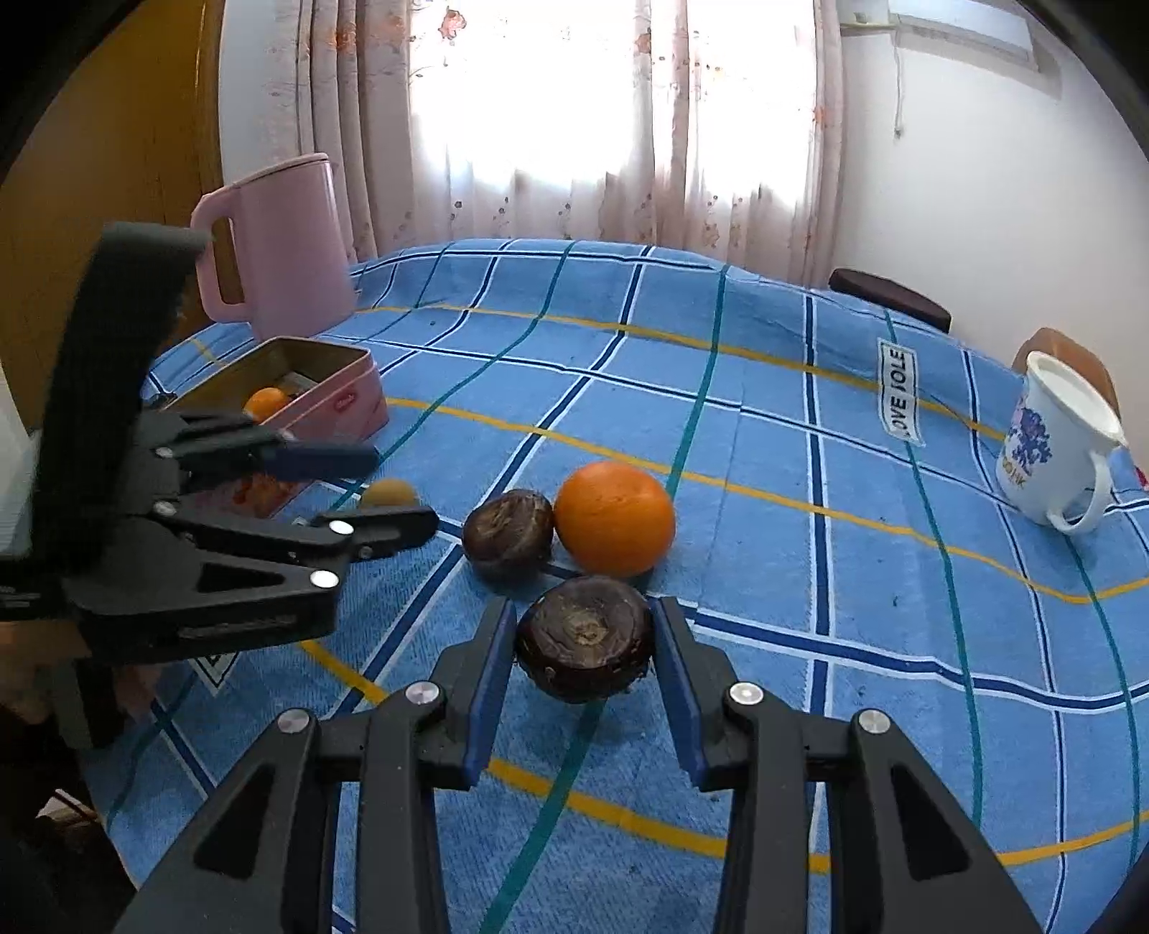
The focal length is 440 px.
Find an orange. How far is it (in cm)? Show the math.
Location: (612, 510)
Opposite edges: (578, 470), (651, 567)
Span in pixels = √((651 − 578)² + (567 − 470)²) = 121 px
True span ≈ 4.5 cm
Distance from the camera = focal length × true span ÷ span in pixels = 440 × 4.5 ÷ 121 = 16.4 cm
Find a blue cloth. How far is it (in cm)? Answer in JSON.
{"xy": [855, 569], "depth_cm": 16.5}
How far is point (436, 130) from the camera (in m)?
0.766
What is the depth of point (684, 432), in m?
0.243
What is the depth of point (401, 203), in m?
0.841
